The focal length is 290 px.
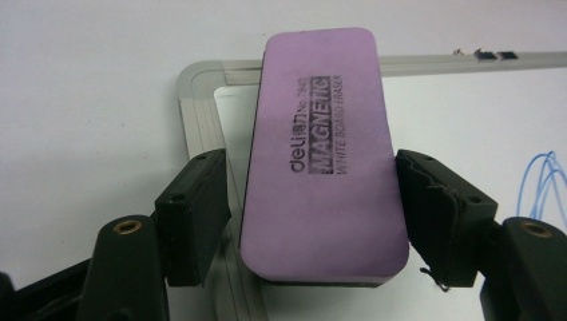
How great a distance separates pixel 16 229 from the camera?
0.351 feet

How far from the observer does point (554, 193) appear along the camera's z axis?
0.17 meters

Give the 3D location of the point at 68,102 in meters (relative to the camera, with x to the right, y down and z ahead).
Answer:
(-0.102, -0.028, 0.138)

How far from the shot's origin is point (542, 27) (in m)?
0.29

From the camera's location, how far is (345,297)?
112 mm

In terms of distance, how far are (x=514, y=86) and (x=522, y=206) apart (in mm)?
106

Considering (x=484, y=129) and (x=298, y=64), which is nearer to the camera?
(x=298, y=64)

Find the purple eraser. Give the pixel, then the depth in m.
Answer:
[321,161], 0.089 m

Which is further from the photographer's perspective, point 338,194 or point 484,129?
point 484,129

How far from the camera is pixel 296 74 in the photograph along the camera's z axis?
0.11 metres

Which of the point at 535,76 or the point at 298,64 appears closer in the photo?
the point at 298,64

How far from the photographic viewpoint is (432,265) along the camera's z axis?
2.94 inches

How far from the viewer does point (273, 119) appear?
3.81 inches

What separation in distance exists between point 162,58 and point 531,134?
0.24 m

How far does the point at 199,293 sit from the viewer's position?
0.353 ft

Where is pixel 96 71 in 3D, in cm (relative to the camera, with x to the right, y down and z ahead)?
(-9.7, -4.6, 15.0)

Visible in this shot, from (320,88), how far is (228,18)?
12.5cm

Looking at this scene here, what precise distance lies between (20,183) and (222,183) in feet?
0.29
